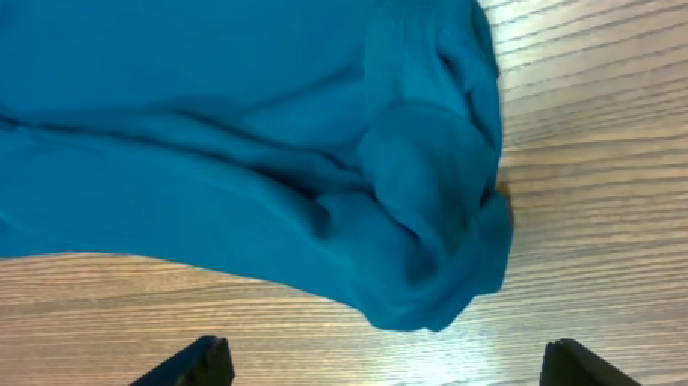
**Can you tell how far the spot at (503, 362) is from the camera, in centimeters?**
34.2 cm.

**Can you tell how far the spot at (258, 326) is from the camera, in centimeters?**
39.6 cm.

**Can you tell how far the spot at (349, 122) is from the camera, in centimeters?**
32.4 cm.

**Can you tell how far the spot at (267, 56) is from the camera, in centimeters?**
33.9 cm.

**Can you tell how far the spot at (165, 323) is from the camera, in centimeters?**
42.2 cm.

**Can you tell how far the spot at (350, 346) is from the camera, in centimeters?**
37.5 cm.

